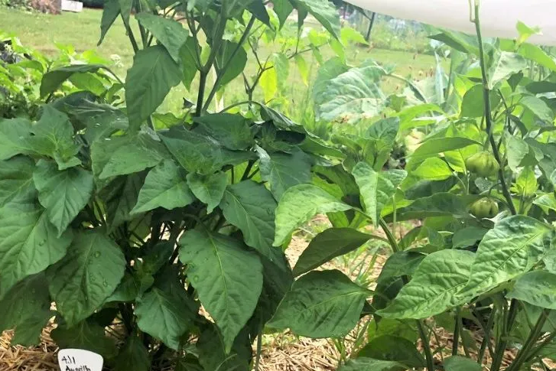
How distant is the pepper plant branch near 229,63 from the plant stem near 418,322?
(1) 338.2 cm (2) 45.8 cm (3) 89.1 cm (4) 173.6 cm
(2)
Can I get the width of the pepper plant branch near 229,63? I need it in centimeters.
0.8 cm
